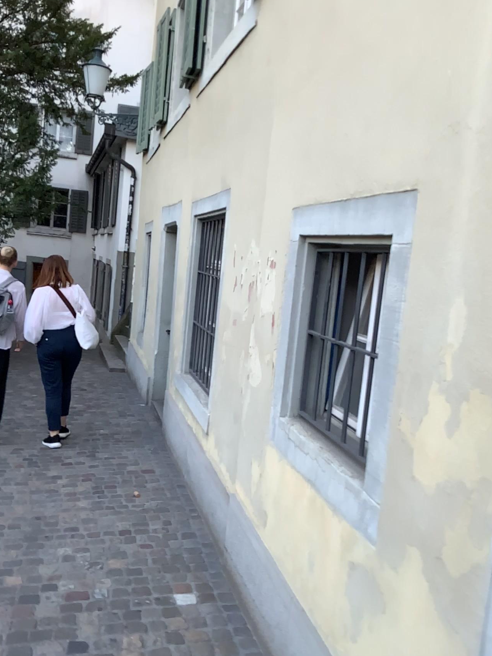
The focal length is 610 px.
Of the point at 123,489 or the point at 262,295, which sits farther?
the point at 123,489

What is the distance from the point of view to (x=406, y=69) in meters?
1.75

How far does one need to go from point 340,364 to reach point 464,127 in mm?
1045

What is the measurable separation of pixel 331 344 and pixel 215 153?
96.3 inches

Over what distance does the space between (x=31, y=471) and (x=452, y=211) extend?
4.02m

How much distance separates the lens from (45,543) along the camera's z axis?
3.42 m

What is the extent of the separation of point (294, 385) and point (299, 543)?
640 millimetres

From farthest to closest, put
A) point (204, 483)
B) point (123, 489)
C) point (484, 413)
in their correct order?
point (123, 489) > point (204, 483) > point (484, 413)

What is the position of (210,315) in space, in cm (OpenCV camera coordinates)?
(-27, -9, 453)

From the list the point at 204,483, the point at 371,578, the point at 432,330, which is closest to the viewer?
the point at 432,330

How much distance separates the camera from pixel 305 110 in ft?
8.48

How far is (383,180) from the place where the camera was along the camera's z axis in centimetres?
186

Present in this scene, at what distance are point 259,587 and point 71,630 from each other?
82 cm

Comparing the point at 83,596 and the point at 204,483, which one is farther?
the point at 204,483

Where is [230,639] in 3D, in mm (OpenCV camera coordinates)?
(-67, 1332, 2637)

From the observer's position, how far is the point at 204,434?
4248 millimetres

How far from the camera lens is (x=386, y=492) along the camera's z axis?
1721mm

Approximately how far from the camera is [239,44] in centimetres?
387

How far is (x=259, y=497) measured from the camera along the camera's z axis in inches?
113

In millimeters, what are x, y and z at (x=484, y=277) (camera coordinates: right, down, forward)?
(529, -111, 1354)

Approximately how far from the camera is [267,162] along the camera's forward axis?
3078mm

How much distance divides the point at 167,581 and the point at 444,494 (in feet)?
6.74
